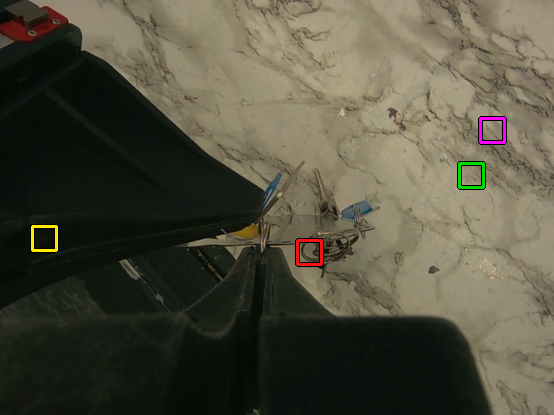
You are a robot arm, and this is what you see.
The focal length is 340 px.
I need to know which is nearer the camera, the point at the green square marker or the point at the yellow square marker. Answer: the point at the yellow square marker
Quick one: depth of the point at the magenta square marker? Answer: 11.9 in
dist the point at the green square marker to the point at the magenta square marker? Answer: 1.7 in
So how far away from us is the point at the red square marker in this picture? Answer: 13.1 in
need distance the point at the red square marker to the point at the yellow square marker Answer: 10.5 in
